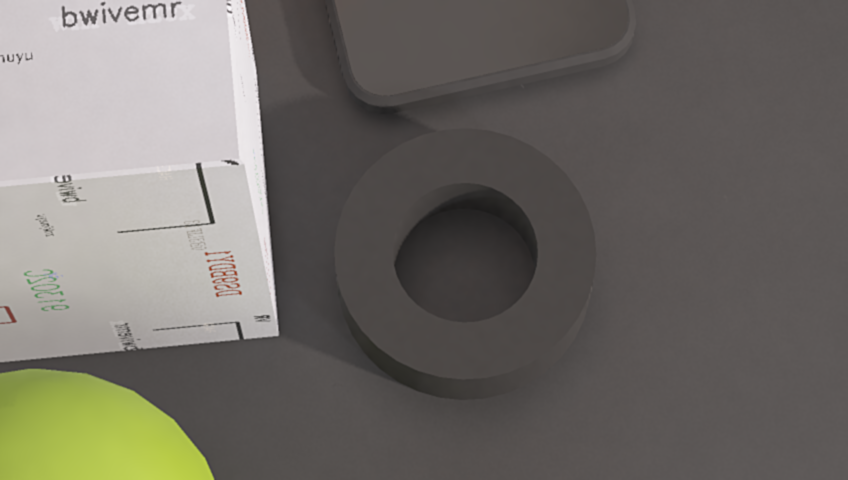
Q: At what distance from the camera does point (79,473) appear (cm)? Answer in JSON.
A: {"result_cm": 54.5}
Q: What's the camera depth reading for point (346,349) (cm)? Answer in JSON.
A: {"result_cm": 62.7}
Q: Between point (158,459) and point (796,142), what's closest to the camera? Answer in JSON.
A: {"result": "point (158,459)"}
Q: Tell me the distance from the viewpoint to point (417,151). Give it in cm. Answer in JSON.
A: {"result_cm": 62.0}
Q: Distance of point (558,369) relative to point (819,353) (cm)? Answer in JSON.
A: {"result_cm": 5.9}
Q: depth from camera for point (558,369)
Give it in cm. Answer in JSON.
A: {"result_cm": 62.5}
